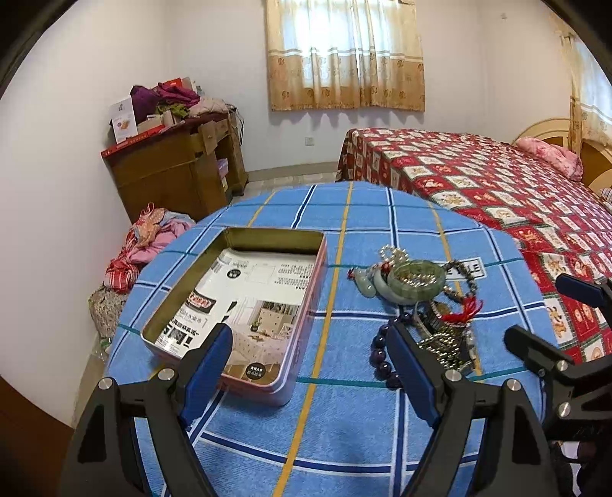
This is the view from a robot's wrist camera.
- How far into the scene is point [443, 350], counting from the camera? In centimeters, please. Digits only.
= 17.7
- How far from the camera would you say point [411, 453] is? In centimeters, please. Digits only.
= 12.0
- Point [466, 330] closer than 10 cm to the lens? (yes/no)
= No
- distance camera point [209, 434]
In centimeters, please. Digits only.
= 14.1
- What depth would a depth sensor at the camera report for point [313, 342]? In centimeters, please. Digits only.
= 22.1
